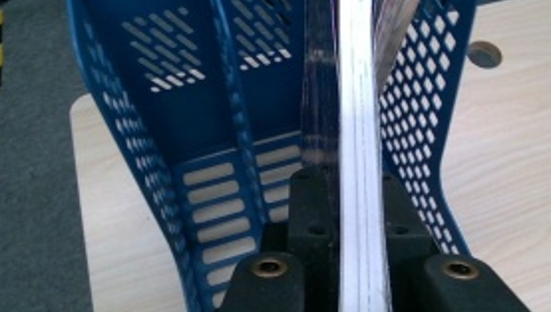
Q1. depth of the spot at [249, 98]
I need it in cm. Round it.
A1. Maybe 45 cm.

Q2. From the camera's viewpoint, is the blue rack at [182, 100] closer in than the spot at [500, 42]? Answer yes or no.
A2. Yes.

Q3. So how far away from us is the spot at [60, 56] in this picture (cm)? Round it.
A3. It's about 142 cm away.

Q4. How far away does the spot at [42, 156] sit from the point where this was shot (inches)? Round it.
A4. Looks like 49 in.

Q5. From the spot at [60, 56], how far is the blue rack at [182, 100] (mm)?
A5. Roughly 1178 mm in a straight line.

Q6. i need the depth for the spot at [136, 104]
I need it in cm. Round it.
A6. Maybe 39 cm.

